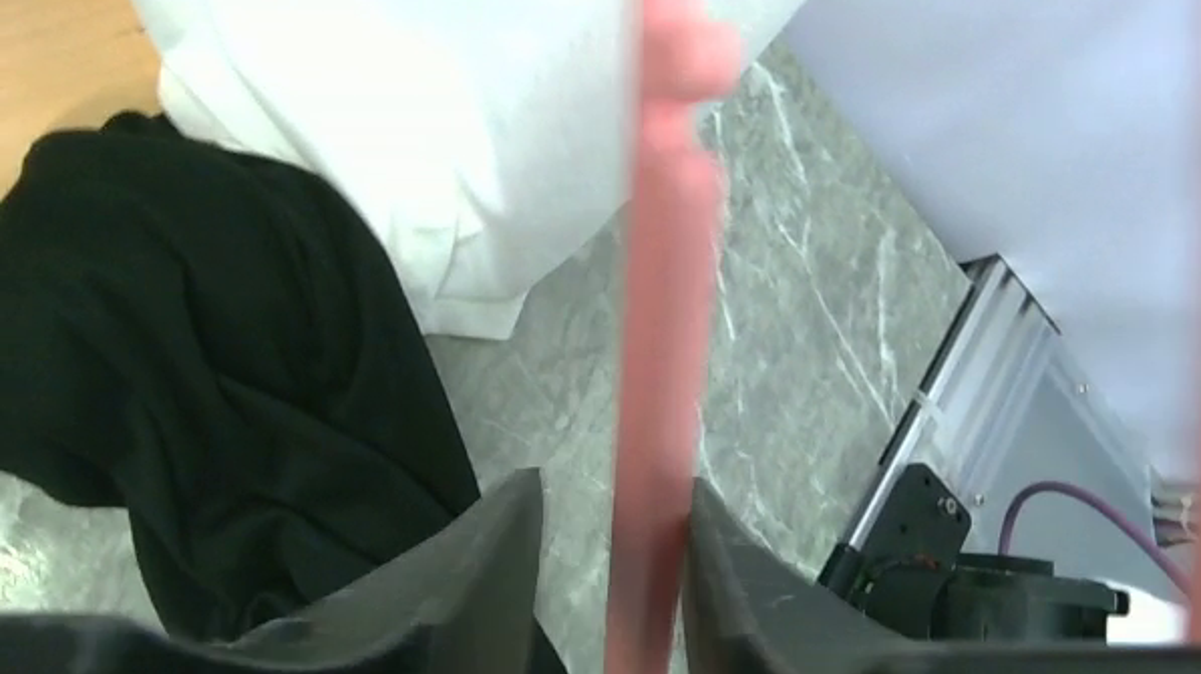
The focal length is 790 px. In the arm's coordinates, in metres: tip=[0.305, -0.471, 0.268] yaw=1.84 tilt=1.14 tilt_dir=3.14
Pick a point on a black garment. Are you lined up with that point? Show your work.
Black garment: pixel (216, 371)
Where the gripper would land if lowered vertically: (609, 490)
Error right in the image ≈ -0.066 m
Error up in the image ≈ 0.048 m
Image right, in the arm's axes = (cos(yaw), sin(yaw)) = (cos(1.84), sin(1.84)) = (-0.266, 0.964)
Image up, in the arm's axes = (-sin(yaw), cos(yaw)) = (-0.964, -0.266)
Move = error right × image right + error up × image up = -0.066 × (-0.266, 0.964) + 0.048 × (-0.964, -0.266) = (-0.029, -0.076) m
New position = tip + move = (0.305, -0.471) + (-0.029, -0.076) = (0.276, -0.547) m
Distance to move = √((-0.029)² + (-0.076)²) = 0.081 m
Lined up (within 0.02 m)? 0.081 ≥ 0.02, so no
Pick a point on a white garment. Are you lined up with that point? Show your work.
White garment: pixel (427, 59)
Where the gripper would land if lowered vertically: (609, 490)
Error right in the image ≈ -0.008 m
Error up in the image ≈ 0.167 m
Image right, in the arm's axes = (cos(yaw), sin(yaw)) = (cos(1.84), sin(1.84)) = (-0.266, 0.964)
Image up, in the arm's axes = (-sin(yaw), cos(yaw)) = (-0.964, -0.266)
Move = error right × image right + error up × image up = -0.008 × (-0.266, 0.964) + 0.167 × (-0.964, -0.266) = (-0.159, -0.052) m
New position = tip + move = (0.305, -0.471) + (-0.159, -0.052) = (0.146, -0.523) m
Distance to move = √((-0.159)² + (-0.052)²) = 0.167 m
Lined up (within 0.02 m)? 0.167 ≥ 0.02, so no
